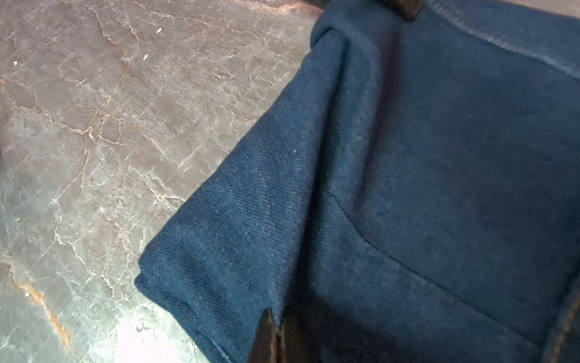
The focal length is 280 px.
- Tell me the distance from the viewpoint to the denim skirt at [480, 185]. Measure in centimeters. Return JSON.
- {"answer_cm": 12.5}
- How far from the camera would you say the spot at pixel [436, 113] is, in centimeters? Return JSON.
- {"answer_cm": 13.7}
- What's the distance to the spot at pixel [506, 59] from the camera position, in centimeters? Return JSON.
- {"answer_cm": 15.5}
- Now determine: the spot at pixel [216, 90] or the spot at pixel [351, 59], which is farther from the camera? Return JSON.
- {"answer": "spot at pixel [216, 90]"}
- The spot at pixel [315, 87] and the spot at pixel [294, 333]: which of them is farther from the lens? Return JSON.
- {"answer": "spot at pixel [315, 87]"}
